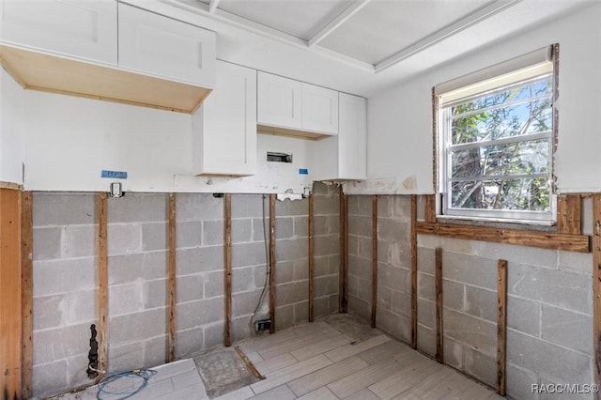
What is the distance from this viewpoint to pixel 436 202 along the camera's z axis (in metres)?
2.55

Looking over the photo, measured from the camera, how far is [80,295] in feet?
7.14

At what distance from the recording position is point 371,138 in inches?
124

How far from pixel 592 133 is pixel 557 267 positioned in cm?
83

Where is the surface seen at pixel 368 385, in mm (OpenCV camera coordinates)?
(521, 1420, 2209)

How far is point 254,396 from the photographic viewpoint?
2.08m

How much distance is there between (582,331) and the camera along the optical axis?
68.3 inches

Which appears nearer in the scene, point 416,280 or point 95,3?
point 95,3

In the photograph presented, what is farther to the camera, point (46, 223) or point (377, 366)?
point (377, 366)

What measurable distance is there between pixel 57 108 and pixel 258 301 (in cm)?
233

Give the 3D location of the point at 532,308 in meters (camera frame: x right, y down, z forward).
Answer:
(1.58, 0.74, 1.96)

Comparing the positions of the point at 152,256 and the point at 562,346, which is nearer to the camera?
the point at 562,346

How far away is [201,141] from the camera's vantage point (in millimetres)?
2328

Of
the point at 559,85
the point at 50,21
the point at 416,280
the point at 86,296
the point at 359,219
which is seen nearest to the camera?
the point at 50,21

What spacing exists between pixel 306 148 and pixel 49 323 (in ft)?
8.78

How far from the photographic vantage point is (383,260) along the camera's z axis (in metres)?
3.07

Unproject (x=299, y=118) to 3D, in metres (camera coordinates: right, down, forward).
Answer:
(-0.01, -0.78, 2.75)

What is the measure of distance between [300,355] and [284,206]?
145cm

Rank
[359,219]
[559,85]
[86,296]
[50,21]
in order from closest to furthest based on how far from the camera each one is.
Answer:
[50,21]
[559,85]
[86,296]
[359,219]

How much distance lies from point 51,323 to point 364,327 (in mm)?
2774

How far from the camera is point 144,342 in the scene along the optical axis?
2.41m

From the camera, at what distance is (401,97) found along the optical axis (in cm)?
280

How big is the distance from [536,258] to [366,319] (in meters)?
1.85
